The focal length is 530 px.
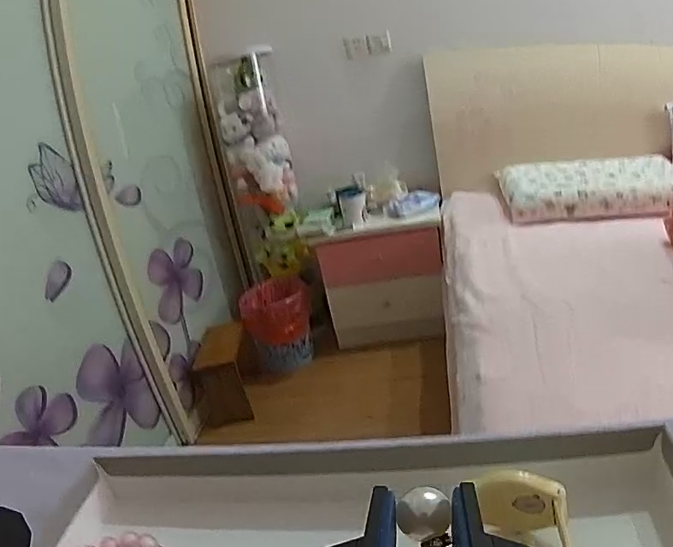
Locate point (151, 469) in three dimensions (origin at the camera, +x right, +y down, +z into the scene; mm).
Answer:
(-113, 110, 286)

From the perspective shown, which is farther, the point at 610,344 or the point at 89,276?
the point at 89,276

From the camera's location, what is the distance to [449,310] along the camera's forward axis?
1302 millimetres

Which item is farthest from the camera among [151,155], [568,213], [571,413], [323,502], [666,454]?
[151,155]

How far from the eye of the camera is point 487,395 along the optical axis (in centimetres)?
82.6

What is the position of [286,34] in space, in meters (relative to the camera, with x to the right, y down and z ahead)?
(-0.228, -0.967, 1.983)

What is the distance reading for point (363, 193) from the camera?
1.984 metres

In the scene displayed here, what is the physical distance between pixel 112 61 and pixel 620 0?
5.994ft

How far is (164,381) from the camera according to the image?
1565mm

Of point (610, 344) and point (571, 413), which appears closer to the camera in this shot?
point (571, 413)

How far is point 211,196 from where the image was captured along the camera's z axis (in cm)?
211.0

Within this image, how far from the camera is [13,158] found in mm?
1096

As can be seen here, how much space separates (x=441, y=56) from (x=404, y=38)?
17.0 centimetres

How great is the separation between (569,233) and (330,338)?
1.027m

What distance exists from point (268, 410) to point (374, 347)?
47.5 centimetres

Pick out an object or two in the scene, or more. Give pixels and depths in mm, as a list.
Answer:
- pearl earring (422, 511): 114 mm
- tray (382, 464): 250 mm
- yellow watch (523, 498): 191 mm

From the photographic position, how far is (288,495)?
0.853 feet

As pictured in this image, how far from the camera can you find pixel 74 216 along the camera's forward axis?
1319 millimetres
